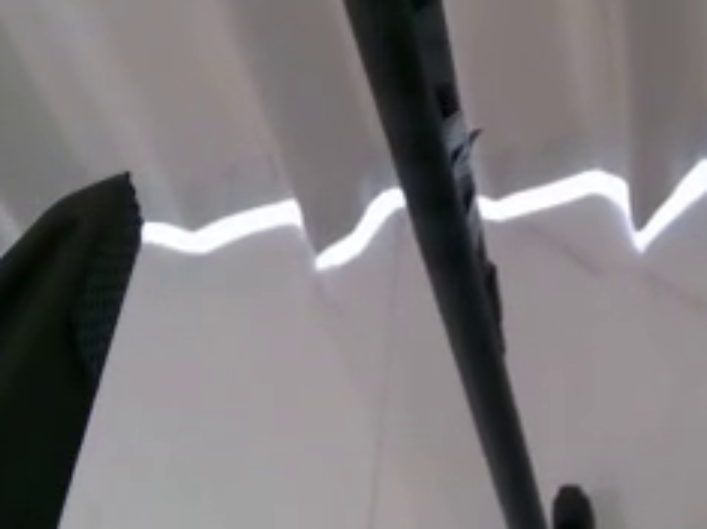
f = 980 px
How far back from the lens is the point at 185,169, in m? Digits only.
1.253
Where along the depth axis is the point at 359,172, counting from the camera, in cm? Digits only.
122.8
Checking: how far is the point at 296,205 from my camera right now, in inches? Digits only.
47.7
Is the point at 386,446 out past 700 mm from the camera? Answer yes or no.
yes
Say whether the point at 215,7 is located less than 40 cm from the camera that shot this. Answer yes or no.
no
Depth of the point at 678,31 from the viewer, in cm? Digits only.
103.6
